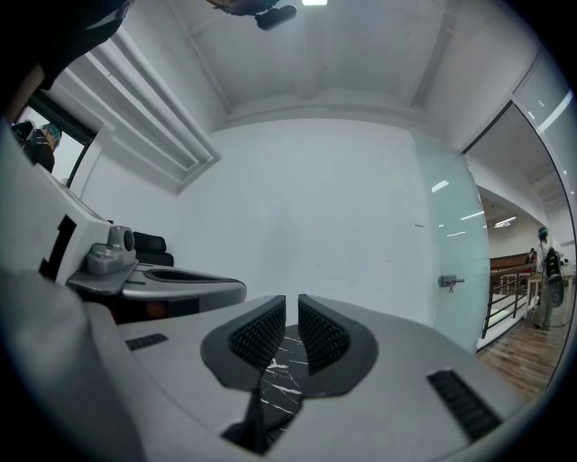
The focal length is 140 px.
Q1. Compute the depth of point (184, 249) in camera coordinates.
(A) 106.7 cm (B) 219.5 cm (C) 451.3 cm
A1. (A) 106.7 cm

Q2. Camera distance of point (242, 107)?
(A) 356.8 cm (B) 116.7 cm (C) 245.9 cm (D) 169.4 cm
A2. (D) 169.4 cm

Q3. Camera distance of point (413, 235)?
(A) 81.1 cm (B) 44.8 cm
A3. (A) 81.1 cm

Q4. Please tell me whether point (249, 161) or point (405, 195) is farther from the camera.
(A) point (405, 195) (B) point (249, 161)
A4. (B) point (249, 161)

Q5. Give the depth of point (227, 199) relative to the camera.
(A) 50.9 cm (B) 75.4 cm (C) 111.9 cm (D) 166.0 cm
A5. (C) 111.9 cm

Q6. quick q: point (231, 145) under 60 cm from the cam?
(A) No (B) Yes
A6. (A) No

